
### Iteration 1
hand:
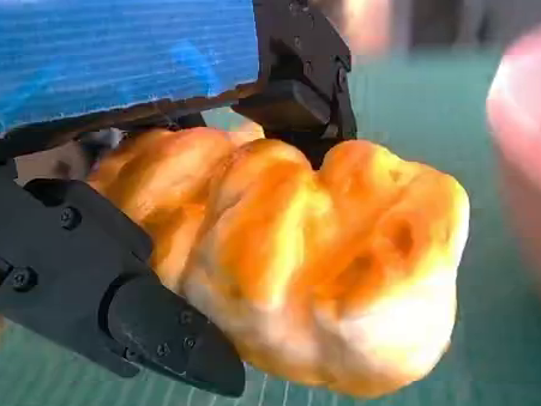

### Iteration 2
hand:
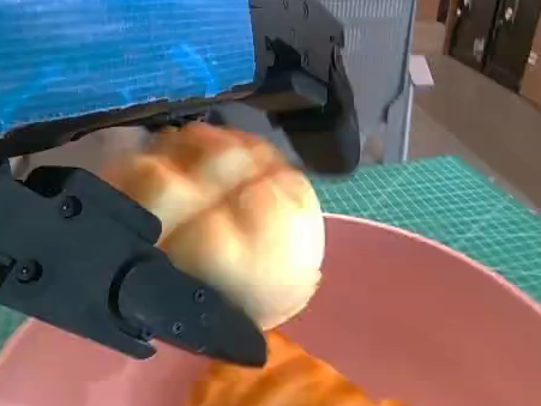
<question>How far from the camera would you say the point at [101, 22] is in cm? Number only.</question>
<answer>6.4</answer>
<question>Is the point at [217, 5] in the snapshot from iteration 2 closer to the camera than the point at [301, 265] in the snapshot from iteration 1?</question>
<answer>yes</answer>
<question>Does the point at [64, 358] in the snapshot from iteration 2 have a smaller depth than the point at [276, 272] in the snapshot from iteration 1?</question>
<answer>no</answer>
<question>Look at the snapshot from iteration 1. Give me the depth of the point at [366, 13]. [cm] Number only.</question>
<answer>255.1</answer>
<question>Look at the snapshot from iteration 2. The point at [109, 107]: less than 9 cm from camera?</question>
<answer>yes</answer>
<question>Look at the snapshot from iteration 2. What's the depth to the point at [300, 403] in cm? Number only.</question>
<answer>17.9</answer>
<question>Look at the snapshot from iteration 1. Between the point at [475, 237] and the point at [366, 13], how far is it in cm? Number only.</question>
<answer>257.6</answer>
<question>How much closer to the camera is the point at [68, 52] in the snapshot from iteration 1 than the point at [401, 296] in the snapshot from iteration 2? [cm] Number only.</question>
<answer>16.2</answer>
